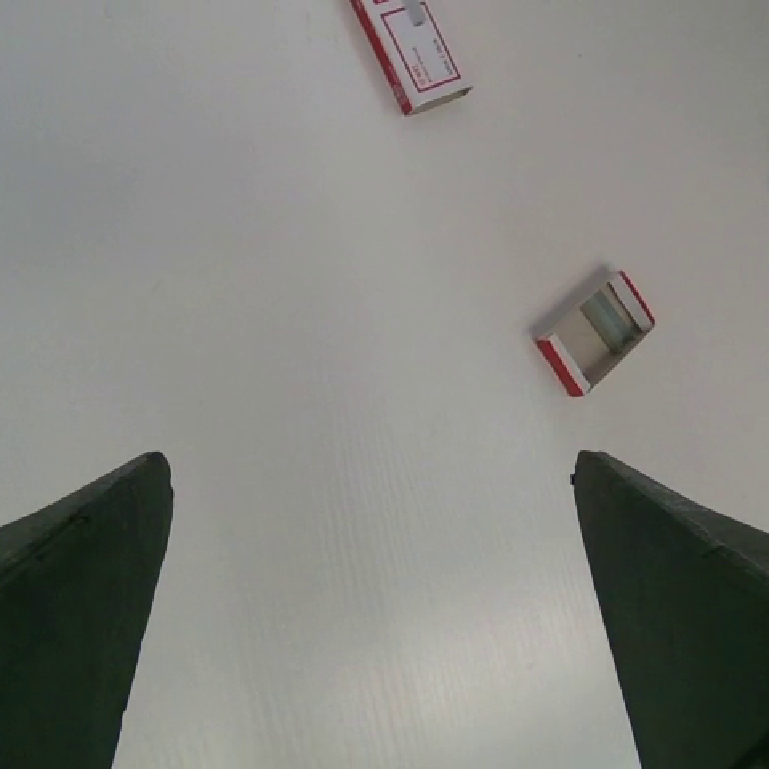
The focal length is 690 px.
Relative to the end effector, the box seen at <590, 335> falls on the right.
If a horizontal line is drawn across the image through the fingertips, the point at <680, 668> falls below it.
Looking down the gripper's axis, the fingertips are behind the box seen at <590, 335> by 18.0 centimetres.
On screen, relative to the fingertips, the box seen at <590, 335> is higher.
